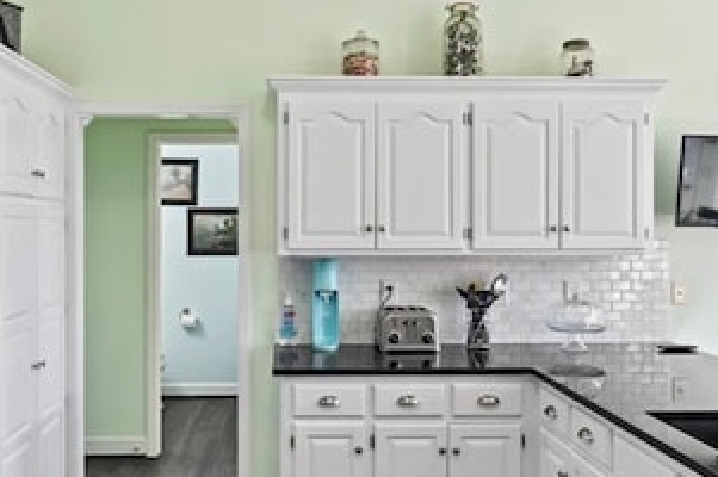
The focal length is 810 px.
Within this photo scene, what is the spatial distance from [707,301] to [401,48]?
2.04 meters

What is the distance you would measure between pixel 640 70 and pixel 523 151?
0.92 m

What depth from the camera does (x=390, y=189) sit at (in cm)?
380

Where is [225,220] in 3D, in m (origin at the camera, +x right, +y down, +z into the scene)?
(-1.23, -0.16, 7.35)

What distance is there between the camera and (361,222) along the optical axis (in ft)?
12.5

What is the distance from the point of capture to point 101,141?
5.27 meters

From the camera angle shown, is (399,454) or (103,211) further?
(103,211)

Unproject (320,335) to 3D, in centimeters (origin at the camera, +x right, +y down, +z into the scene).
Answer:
(-19, 47, 395)

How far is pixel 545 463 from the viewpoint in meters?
3.37

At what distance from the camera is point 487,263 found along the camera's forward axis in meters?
4.19

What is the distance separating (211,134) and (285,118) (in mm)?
1835

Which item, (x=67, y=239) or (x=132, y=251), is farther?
(x=132, y=251)

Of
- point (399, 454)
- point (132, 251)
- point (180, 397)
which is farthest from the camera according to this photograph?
point (180, 397)

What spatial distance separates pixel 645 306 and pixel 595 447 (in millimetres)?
1592

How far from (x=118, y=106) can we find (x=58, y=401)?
1.50 meters

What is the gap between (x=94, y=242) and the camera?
5.27 meters

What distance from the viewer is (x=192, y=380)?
730cm

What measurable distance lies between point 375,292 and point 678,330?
1581 mm

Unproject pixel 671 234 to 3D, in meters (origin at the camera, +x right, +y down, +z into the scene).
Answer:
(1.59, -0.02, 4.28)

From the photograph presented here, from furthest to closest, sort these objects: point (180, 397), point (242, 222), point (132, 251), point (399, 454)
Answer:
point (180, 397) > point (132, 251) > point (242, 222) > point (399, 454)

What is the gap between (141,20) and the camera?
406cm

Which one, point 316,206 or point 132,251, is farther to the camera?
point 132,251

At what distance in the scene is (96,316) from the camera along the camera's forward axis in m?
5.23
